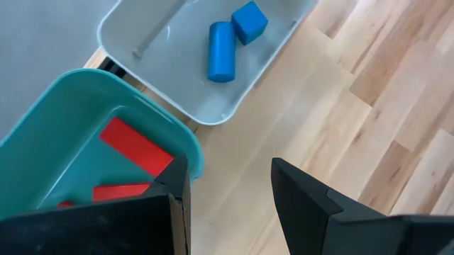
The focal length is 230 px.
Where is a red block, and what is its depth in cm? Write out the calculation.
Location: (135, 147)
Edge pixels: (128, 158), (144, 136)
Span in the image = sqrt((144 - 128)^2 + (158 - 136)^2) = 27 px
Physical span ≈ 3.0 cm
Depth = focal length * physical span / span in the image = 230 * 3.0 / 27 = 25.6 cm
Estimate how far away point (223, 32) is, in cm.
25.3
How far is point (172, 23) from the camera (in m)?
0.275
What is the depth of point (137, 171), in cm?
26.0
